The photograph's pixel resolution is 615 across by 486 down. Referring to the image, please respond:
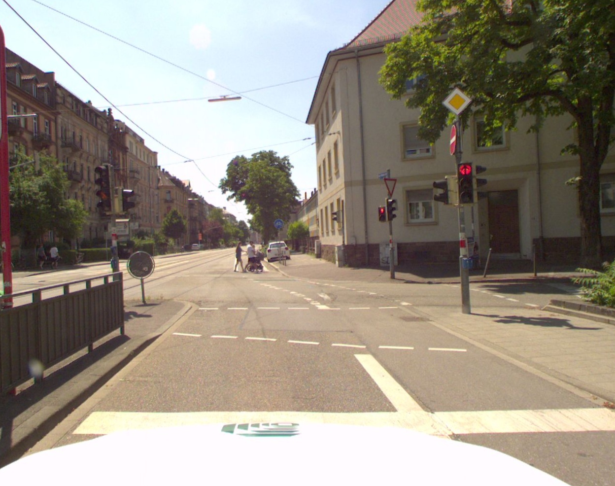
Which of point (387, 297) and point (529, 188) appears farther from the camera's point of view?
point (529, 188)

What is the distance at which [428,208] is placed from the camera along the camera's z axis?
23.1 m

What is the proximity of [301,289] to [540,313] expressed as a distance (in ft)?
23.5

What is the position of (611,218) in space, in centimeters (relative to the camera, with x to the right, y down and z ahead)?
(1156, -94, 1995)

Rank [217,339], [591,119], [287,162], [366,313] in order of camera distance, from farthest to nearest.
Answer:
1. [287,162]
2. [591,119]
3. [366,313]
4. [217,339]

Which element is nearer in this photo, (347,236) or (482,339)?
(482,339)

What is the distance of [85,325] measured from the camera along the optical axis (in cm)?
593

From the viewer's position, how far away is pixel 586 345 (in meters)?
6.97

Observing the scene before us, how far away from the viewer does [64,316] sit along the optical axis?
5.28m

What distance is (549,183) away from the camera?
821 inches

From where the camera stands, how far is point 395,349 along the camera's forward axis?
23.0 feet

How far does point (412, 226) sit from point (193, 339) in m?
16.8

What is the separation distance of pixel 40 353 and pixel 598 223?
1751 centimetres

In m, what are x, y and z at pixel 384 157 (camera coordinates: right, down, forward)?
(3.48, -3.97, 23.19)

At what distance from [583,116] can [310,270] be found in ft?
41.0

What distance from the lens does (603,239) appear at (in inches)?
789

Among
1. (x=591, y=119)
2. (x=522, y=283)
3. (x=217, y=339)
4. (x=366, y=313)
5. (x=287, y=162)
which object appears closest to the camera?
(x=217, y=339)

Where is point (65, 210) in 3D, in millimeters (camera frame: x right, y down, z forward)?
(-18880, -2505, 35051)

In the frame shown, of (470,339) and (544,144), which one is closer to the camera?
(470,339)

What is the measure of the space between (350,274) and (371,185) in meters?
4.96

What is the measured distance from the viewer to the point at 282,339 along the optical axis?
298 inches

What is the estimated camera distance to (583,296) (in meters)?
9.68

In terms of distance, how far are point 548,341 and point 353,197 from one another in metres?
16.7
